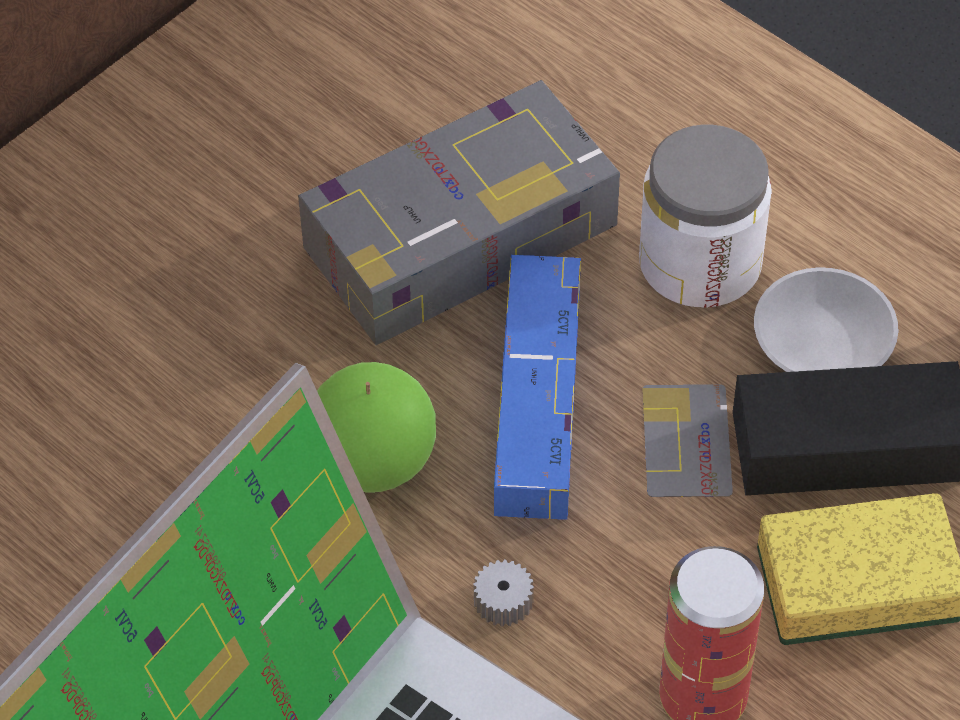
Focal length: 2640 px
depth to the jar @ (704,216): 1.7 m
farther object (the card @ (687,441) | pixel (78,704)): the card @ (687,441)
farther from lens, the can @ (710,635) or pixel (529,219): pixel (529,219)
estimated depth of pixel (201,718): 1.5 m
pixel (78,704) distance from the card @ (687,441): 0.5 m
